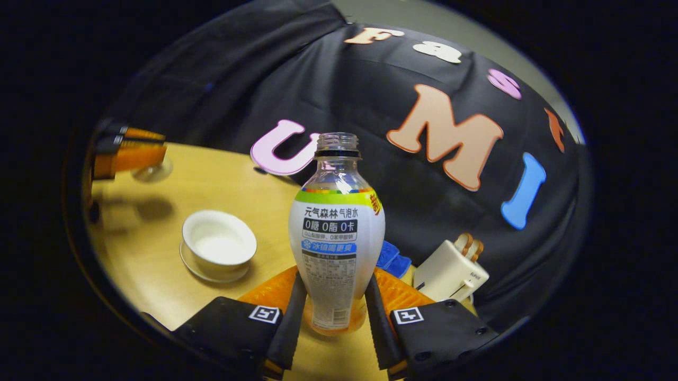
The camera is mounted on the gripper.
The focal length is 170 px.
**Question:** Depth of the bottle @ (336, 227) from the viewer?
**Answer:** 7.8 centimetres

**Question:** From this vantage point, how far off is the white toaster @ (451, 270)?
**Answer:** 27.2 centimetres

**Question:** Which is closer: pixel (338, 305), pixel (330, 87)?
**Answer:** pixel (338, 305)

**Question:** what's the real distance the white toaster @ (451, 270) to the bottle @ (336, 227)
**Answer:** 35.2 centimetres

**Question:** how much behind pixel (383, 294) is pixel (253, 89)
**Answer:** 46.5 centimetres

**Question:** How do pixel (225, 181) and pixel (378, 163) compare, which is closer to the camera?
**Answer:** pixel (225, 181)

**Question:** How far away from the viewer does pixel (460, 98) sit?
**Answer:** 44.7 centimetres

